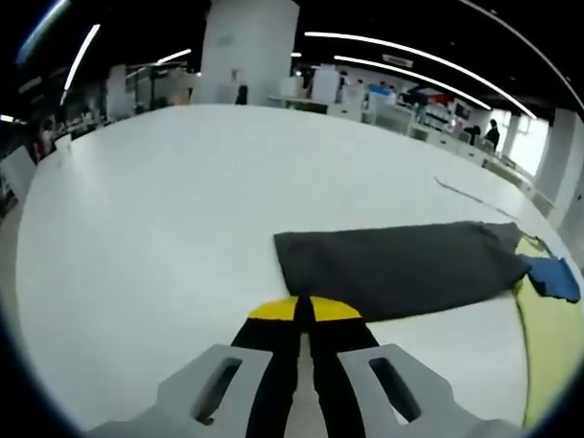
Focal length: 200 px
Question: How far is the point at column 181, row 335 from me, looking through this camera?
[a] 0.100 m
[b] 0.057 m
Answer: [a] 0.100 m

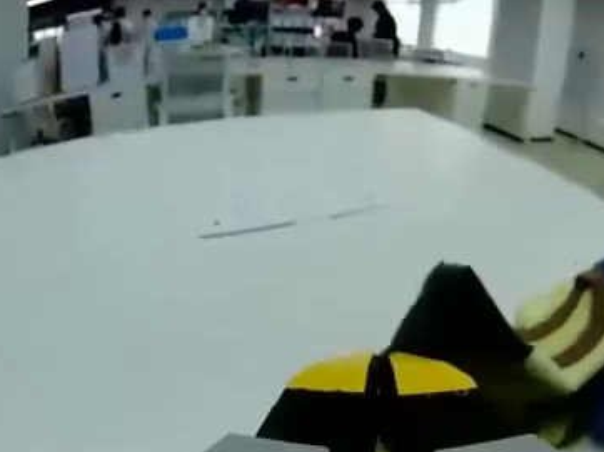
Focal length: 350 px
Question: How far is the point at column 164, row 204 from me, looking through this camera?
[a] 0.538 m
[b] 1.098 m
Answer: [a] 0.538 m

